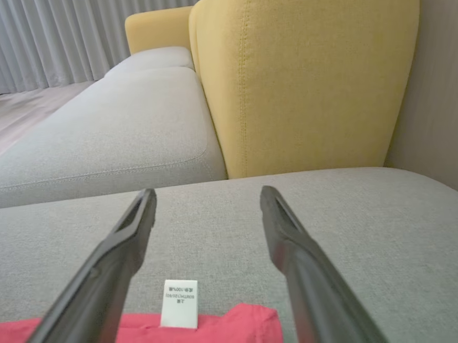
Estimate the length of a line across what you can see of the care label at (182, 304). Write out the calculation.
Physical size ≈ 2.7 cm
Edge pixels: (162, 304), (198, 305)
Size in pixels = √((198 - 162)² + (305 - 304)²) = 36 px
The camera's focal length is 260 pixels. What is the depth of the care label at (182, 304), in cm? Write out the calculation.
Distance = focal length × physical size / size in pixels = 260 × 2.7 / 36 = 19.5 cm
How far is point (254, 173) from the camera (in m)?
0.49
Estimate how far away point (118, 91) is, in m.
0.96
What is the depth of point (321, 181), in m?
0.36
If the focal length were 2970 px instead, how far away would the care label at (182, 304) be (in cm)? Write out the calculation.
Distance = focal length × physical size / size in pixels = 2970 × 2.7 / 36 = 222.8 cm
